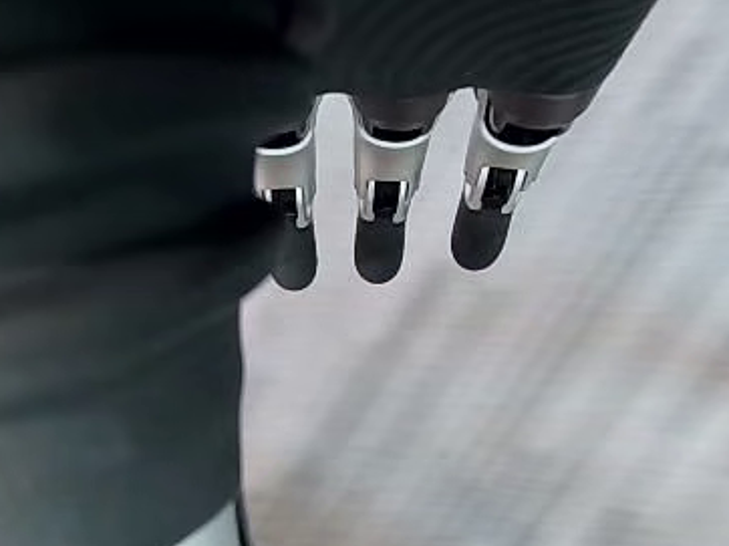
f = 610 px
Query: How distant is the point at (490, 270) from the point at (276, 156)? [mm]
Result: 573
Query: How distant is the point at (478, 450) from the point at (667, 270)? [mm]
Result: 253
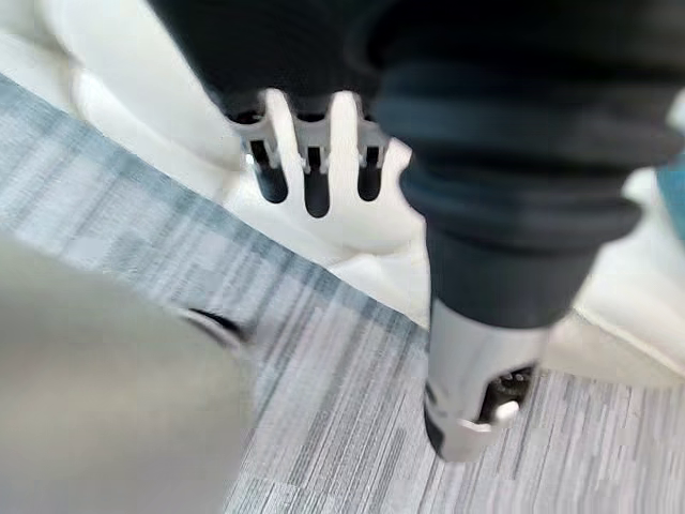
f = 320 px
Query: How distant is the point at (608, 208) from the point at (522, 470)? [mm]
Result: 1089
Query: How distant is the point at (85, 446) from the point at (262, 32)? [mm]
Result: 161
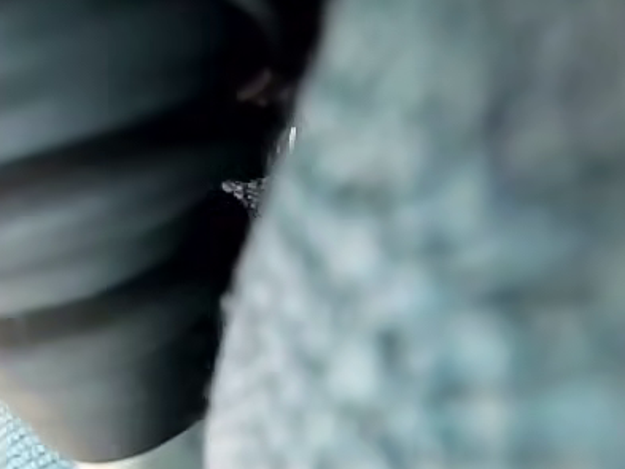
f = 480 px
Query: How distant is the point at (444, 253) from the point at (431, 96)? [mm]
Result: 13
Query: How distant is the point at (175, 306) from the point at (342, 3)? [mm]
Result: 45
